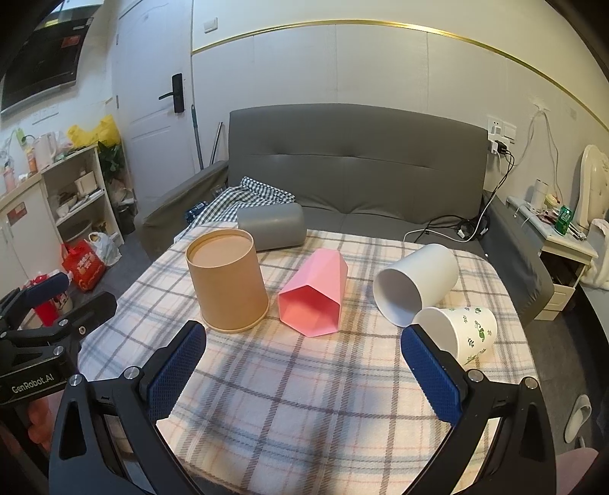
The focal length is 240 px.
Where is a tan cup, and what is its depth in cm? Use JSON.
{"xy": [227, 280], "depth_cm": 21.1}
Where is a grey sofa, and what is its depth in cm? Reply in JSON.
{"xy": [362, 171], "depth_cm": 86.8}
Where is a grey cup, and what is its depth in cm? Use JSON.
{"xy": [272, 227], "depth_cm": 34.1}
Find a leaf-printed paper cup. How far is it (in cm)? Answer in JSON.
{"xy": [463, 331], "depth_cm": 15.6}
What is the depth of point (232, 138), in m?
0.976
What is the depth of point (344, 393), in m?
0.184
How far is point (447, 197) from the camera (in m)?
0.792
